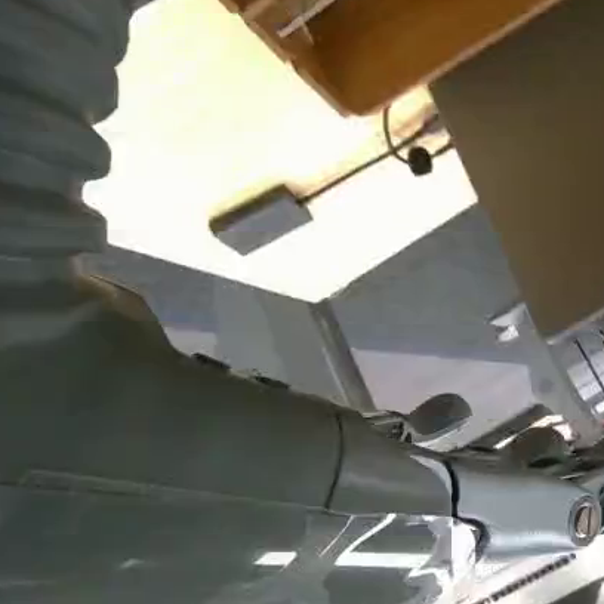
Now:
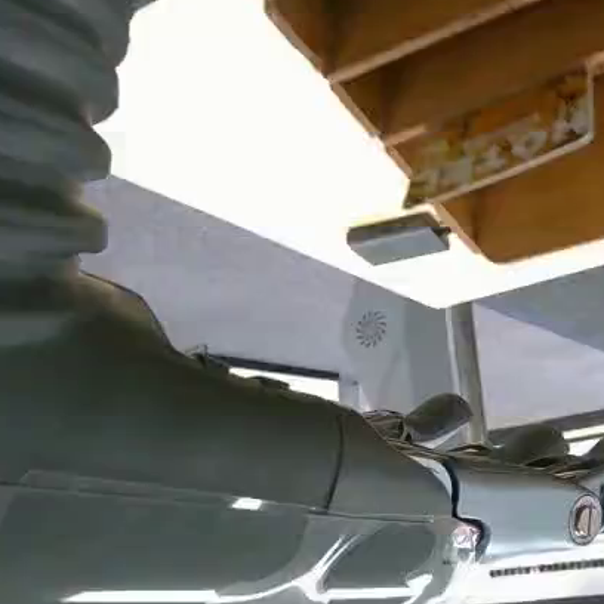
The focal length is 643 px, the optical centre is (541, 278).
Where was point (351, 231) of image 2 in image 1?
[213, 222]
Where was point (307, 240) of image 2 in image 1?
[168, 246]
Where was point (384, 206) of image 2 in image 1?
[238, 182]
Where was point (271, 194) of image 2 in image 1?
[122, 194]
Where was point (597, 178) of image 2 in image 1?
[425, 27]
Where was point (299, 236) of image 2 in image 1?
[160, 242]
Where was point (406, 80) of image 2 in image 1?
out of view
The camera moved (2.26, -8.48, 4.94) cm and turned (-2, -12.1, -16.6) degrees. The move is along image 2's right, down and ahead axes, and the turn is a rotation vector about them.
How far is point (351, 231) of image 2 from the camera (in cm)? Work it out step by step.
Same point in image 1: (213, 222)
Lens distortion: small
With the camera's turn undone = (213, 222) rotated by (2, 12.1, 16.6) degrees = (396, 138)
Parallax in y = 138 - 231 = -93 px
Pixels from centre = 138 - 278 = -140 px
Depth = (focal length × move down - pixels from centre × move ahead) / parallax = (643 × (-8.48) - (-140) × 4.94) / (-93) = (-5452.64 - (-691.6)) / (-93) = -4761.04 / (-93) = 51.2 cm
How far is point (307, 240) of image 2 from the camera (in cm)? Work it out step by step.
Same point in image 1: (168, 246)
Lens distortion: small
With the camera's turn undone = (168, 246) rotated by (2, 12.1, 16.6) degrees = (354, 149)
Parallax in y = 149 - 240 = -91 px
Pixels from centre = 149 - 278 = -129 px
Depth = (focal length × move down - pixels from centre × move ahead) / parallax = (643 × (-8.48) - (-129) × 4.94) / (-91) = (-5452.64 - (-637.26)) / (-91) = -4815.38 / (-91) = 52.9 cm
